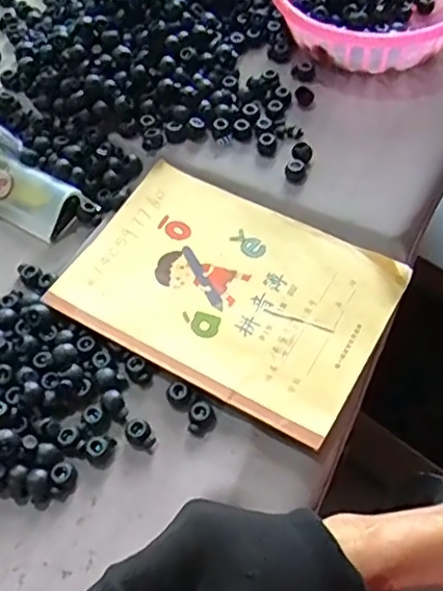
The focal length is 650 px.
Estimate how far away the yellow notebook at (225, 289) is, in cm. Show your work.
Edges: (105, 225), (366, 364)
Actual size ≈ 20.1 cm
Size in the image = sqrt((366 - 105)^2 + (364 - 225)^2) = 296 px
Distance = focal length * actual size / size in the image = 650 * 20.1 / 296 = 44.1 cm
